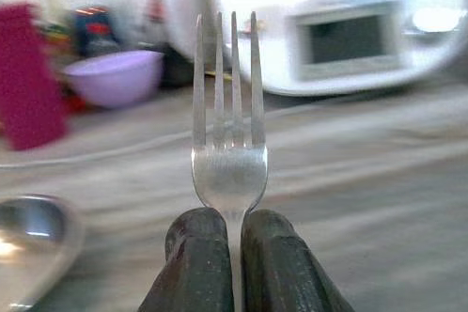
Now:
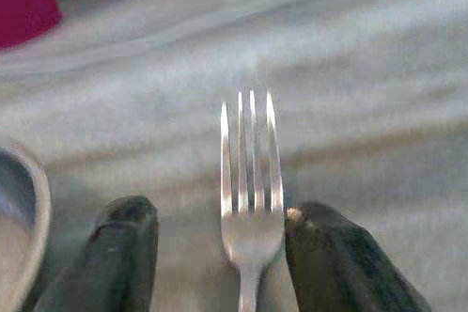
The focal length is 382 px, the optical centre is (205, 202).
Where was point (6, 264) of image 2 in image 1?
[50, 258]
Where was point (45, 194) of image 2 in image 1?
[81, 215]
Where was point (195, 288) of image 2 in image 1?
[159, 263]
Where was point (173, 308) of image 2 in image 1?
[147, 272]
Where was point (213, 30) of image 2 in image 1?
[176, 142]
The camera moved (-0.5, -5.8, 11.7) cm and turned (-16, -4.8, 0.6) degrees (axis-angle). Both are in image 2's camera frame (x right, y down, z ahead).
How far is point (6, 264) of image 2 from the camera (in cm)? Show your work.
Same point in image 1: (50, 258)
Lens distortion: small
Corrected for the turn = (50, 258) rotated by (16, 4.8, -0.6) degrees = (87, 152)
Shift in y = 152 - 264 = -112 px
Pixels from centre = 152 - 202 = -50 px
Depth = (focal length · move down - pixels from centre · move ahead) / shift = (382 · (-5.8) - (-50) · 11.7) / (-112) = (-2215.6 - (-585)) / (-112) = -1630.6 / (-112) = 14.6 cm
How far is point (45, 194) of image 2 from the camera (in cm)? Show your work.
Same point in image 1: (81, 215)
Lens distortion: small
Corrected for the turn = (81, 215) rotated by (16, 4.8, -0.6) degrees = (112, 108)
Shift in y = 108 - 194 = -86 px
Pixels from centre = 108 - 202 = -94 px
Depth = (focal length · move down - pixels from centre · move ahead) / shift = (382 · (-5.8) - (-94) · 11.7) / (-86) = (-2215.6 - (-1099.8)) / (-86) = -1115.8 / (-86) = 13.0 cm
